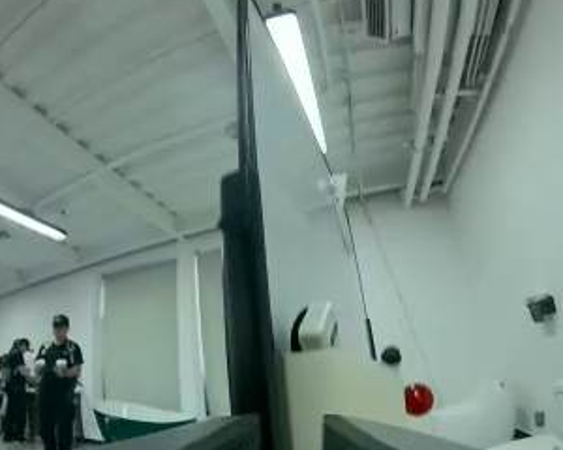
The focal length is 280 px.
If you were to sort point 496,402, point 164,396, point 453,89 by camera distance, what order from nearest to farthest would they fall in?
point 496,402 < point 453,89 < point 164,396

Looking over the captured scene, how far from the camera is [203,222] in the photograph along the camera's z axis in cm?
332.4

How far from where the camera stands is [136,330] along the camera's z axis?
10.990 feet

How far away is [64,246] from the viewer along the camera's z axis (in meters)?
3.518

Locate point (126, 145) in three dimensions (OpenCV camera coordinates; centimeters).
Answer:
(-129.9, -70.6, 226.2)

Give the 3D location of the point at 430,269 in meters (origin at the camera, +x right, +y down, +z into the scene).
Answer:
(1.465, 0.397, 2.546)

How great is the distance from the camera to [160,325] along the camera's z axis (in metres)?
3.279

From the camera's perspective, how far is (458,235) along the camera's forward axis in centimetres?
259.0

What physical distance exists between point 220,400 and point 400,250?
8.303 ft

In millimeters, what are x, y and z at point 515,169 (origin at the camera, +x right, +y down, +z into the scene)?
(1496, -418, 1532)

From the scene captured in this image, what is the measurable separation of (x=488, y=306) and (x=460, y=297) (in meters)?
0.311

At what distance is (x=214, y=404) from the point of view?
2.683 meters

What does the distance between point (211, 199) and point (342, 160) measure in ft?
4.861

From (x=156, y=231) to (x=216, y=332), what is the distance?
59.38 inches

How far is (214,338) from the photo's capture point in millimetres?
3017

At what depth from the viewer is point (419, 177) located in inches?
109.14

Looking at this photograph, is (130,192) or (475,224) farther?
(130,192)

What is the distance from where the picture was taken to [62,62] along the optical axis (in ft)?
4.917

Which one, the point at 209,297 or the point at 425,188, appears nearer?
the point at 425,188

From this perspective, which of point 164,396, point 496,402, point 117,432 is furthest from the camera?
point 164,396

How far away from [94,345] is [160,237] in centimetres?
183.9

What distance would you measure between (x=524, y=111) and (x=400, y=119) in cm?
109.5

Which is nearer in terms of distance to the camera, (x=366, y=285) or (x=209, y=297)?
(x=366, y=285)
